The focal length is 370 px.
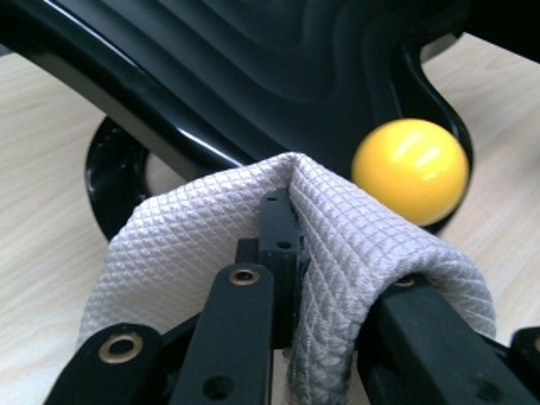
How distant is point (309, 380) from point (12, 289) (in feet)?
0.758

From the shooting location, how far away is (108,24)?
0.444ft

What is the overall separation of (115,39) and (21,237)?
184mm

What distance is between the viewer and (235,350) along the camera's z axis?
0.055 m

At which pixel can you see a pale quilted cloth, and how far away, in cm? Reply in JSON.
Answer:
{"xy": [189, 253], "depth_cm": 11.9}

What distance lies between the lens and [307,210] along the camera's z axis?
9.5 centimetres

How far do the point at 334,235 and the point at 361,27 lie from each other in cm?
16.0

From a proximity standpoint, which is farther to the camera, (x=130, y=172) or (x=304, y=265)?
(x=130, y=172)

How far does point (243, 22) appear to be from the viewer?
166mm

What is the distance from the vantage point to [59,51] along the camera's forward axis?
130mm

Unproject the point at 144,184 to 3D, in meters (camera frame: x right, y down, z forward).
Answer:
(-0.095, -0.013, 0.277)

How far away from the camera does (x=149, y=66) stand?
0.140 meters

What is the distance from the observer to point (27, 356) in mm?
202

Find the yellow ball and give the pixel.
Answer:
(412, 169)

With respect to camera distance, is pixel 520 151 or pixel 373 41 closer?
pixel 373 41

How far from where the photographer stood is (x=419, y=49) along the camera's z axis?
0.676 feet

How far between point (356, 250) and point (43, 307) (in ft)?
0.719

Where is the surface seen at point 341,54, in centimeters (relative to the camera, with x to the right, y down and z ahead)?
(3.7, -7.6, 18.7)

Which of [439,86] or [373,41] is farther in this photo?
[439,86]
